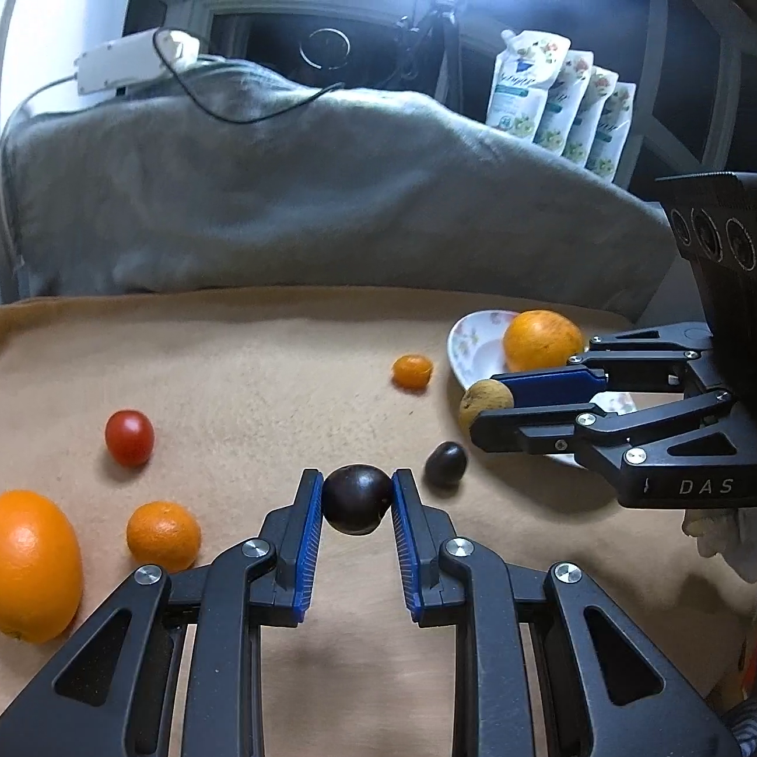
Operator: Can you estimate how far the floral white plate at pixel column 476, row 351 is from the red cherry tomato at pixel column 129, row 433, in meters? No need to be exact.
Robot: 0.25 m
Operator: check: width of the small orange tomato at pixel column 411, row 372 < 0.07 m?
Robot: Yes
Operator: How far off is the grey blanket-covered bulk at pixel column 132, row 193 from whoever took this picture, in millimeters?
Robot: 214 mm
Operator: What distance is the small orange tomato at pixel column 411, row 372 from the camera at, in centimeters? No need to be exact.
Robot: 25 cm
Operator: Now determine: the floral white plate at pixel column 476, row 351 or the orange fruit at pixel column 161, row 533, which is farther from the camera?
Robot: The floral white plate
